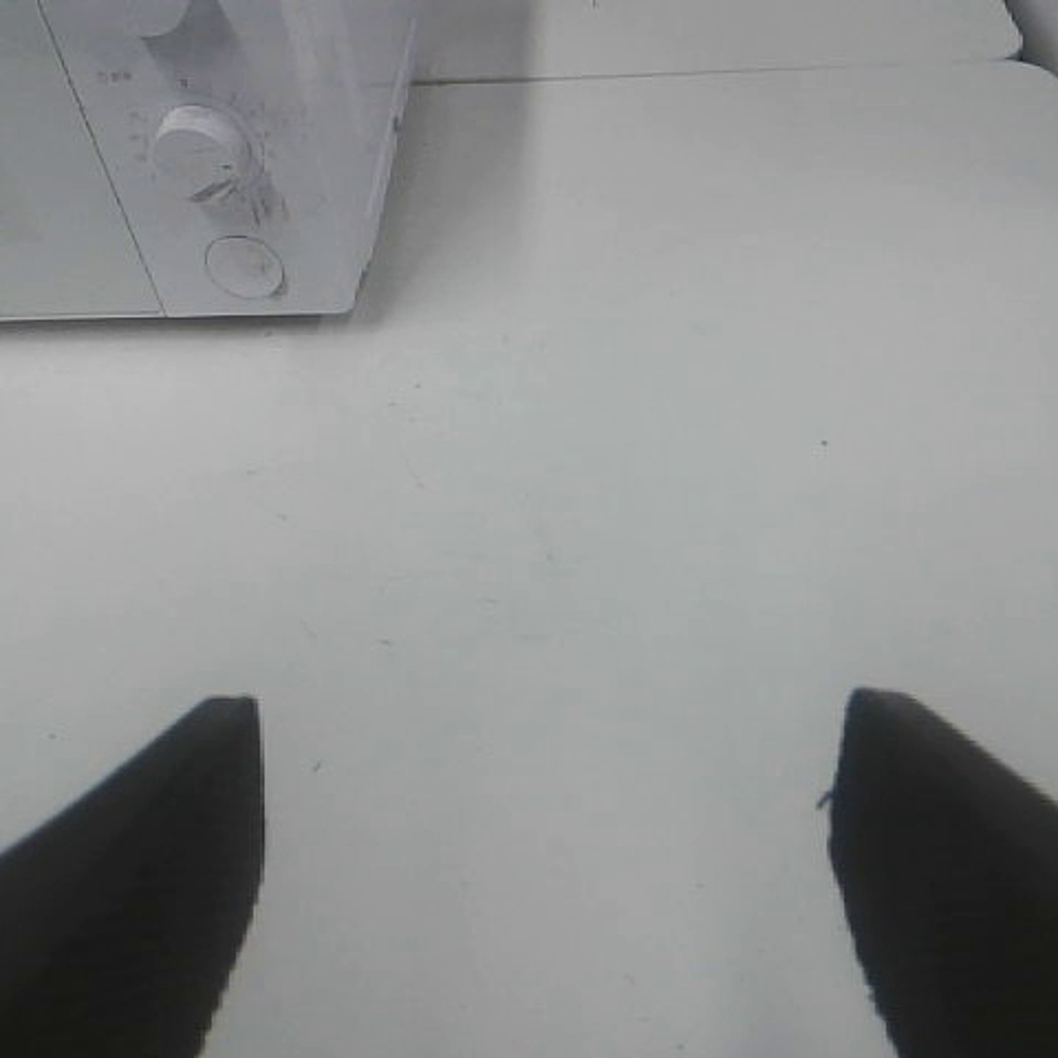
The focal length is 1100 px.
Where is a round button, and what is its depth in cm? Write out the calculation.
Pixel: (241, 263)
Endpoints: (208, 267), (283, 267)
Span in the image = 283 - 208 = 75 px
Physical span: about 3.5 cm
Depth = focal length * physical span / span in the image = 1100 * 3.5 / 75 = 51.3 cm
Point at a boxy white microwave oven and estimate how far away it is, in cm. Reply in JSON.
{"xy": [54, 155], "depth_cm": 46.9}
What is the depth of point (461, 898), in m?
0.36
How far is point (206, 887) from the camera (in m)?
0.10
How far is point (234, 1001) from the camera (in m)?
0.34
